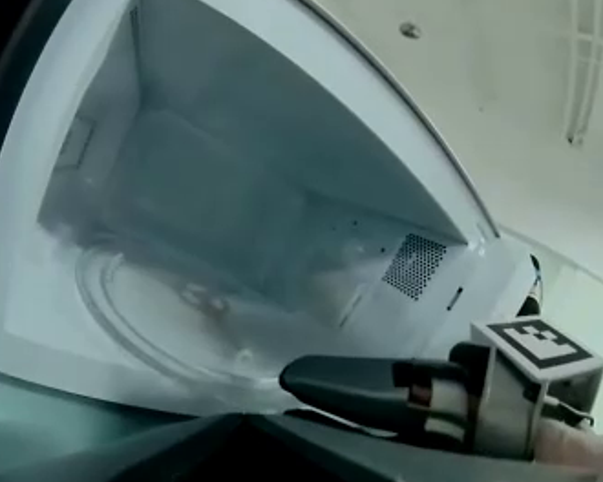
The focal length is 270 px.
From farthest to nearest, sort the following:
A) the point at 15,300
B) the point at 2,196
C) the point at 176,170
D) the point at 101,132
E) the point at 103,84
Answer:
1. the point at 176,170
2. the point at 101,132
3. the point at 103,84
4. the point at 15,300
5. the point at 2,196

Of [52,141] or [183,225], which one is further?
[183,225]

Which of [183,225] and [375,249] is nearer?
[375,249]

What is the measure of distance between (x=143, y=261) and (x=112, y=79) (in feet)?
0.596

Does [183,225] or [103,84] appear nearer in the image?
[103,84]

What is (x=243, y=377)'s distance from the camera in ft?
0.569

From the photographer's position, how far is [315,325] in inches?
12.39

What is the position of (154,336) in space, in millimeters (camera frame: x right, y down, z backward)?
(-95, 62, -156)

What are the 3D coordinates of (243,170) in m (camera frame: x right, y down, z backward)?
(-0.077, -0.099, -0.377)

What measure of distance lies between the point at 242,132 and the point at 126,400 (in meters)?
0.295

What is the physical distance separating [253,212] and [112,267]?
0.225 meters

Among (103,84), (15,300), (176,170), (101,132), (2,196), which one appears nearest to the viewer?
(2,196)

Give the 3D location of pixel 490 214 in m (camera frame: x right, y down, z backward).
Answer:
(0.165, -0.026, -0.230)

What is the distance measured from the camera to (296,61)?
4.70 inches

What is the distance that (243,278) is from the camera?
0.414 m

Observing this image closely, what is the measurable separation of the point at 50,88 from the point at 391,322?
0.286 m

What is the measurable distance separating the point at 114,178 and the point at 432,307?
37.9 cm

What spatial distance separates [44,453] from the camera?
0.233 ft

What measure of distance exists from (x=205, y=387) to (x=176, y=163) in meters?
0.288

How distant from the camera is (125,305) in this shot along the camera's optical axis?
0.549 feet

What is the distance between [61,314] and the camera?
0.363 ft

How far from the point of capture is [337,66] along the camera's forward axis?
129 mm

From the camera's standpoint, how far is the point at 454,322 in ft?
0.807
